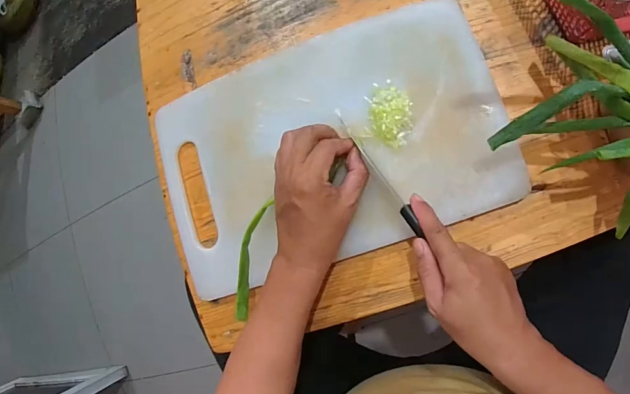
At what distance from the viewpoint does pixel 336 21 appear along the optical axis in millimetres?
437

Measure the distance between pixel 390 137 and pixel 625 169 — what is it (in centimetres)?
27.8

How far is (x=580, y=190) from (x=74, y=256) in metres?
1.51

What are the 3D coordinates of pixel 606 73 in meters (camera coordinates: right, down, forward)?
(0.250, -0.115, 0.263)

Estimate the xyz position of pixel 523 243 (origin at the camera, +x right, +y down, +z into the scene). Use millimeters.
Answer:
(218, 48, 372)

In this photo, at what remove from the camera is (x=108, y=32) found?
1.33 metres

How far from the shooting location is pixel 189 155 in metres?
0.47

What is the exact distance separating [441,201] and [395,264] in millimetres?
82

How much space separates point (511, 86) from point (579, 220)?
0.550 ft

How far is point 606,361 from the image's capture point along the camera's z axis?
1.271 feet

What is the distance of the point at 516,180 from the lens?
368 millimetres

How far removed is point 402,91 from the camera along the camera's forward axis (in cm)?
39.8

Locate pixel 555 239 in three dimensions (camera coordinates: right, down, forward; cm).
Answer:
(25.5, 4.5, 36.3)

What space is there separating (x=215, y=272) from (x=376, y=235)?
198 millimetres

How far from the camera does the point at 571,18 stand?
0.35 metres

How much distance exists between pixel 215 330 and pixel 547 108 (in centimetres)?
43.3

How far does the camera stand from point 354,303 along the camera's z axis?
0.42m

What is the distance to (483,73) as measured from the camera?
37.8 cm
